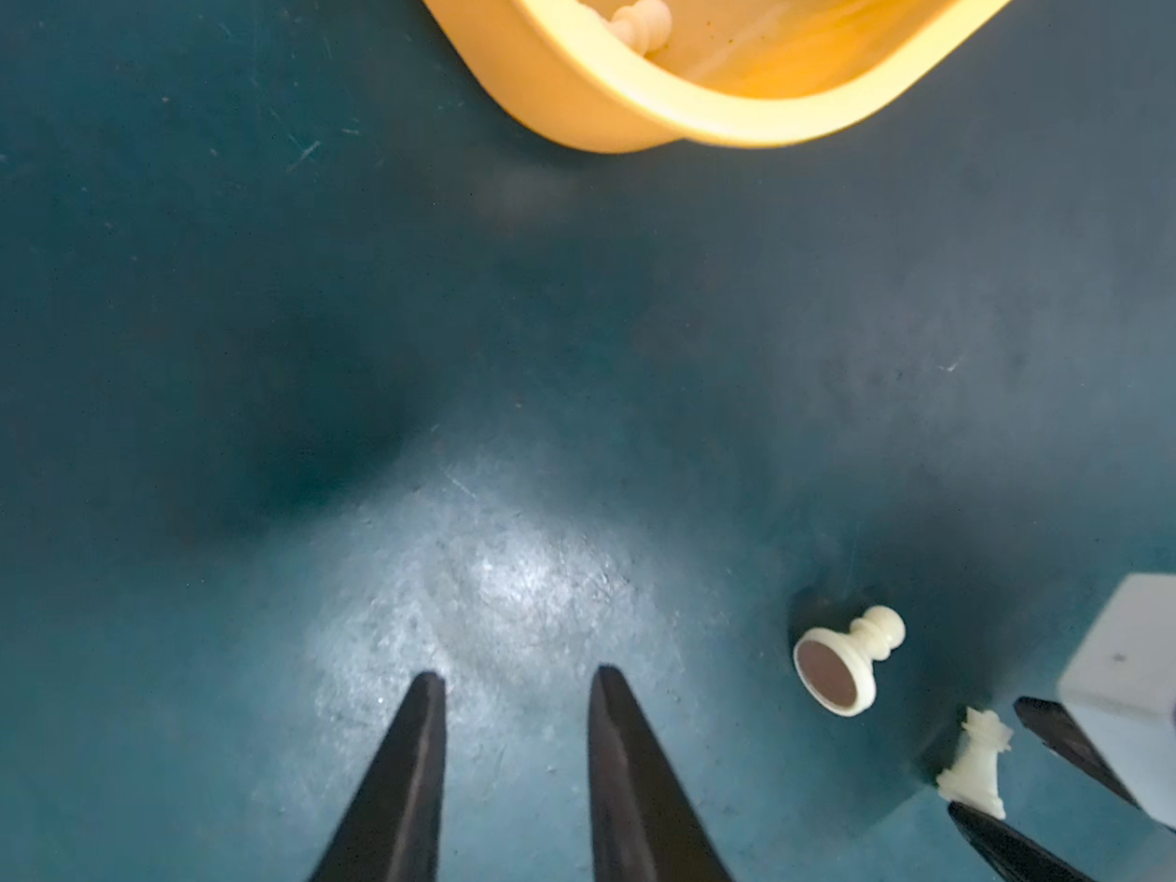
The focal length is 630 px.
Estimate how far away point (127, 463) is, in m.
0.131
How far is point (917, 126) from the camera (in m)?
0.177
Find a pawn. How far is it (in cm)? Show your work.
Pixel: (831, 656)
Edge pixels: (819, 702), (864, 613)
Span in pixels = sqrt((864 - 819)**2 + (702 - 613)**2) = 100 px
Physical span ~ 2.7 cm
Depth = focal length * physical span / span in pixels = 630 * 2.7 / 100 = 17.0 cm
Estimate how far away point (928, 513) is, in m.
0.188
